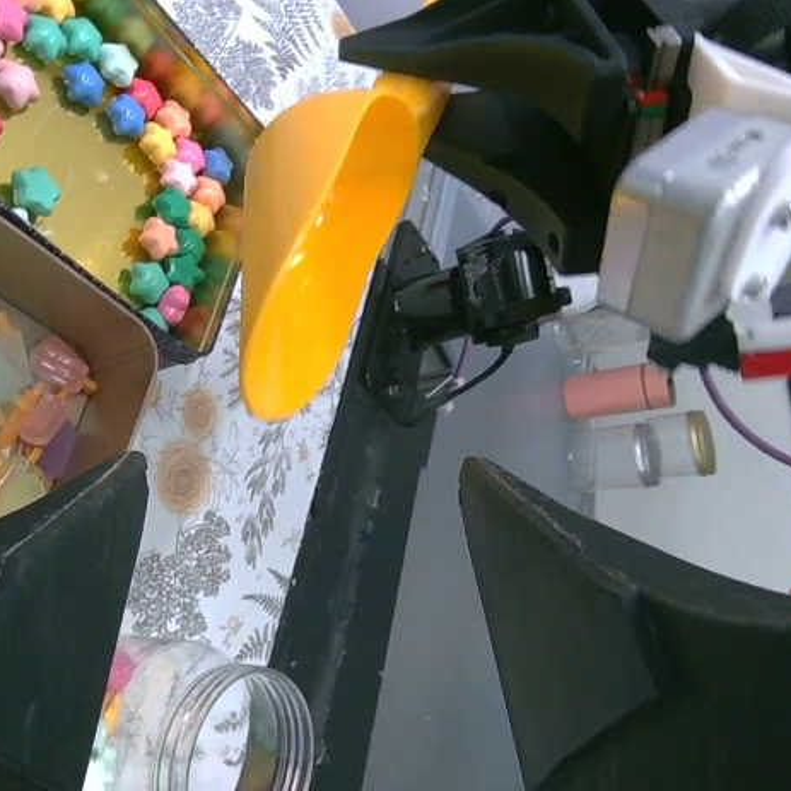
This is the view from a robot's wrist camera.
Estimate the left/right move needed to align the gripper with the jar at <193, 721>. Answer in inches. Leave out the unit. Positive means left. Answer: 1.4
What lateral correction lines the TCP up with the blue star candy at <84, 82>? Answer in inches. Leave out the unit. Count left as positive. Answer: 4.7
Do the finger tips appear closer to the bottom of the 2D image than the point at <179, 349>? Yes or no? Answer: yes
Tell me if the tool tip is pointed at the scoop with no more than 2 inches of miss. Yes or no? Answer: yes
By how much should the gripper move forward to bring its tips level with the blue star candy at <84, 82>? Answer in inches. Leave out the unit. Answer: 10.6
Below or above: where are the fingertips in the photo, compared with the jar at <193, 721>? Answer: above
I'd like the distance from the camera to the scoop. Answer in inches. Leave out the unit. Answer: 6.4
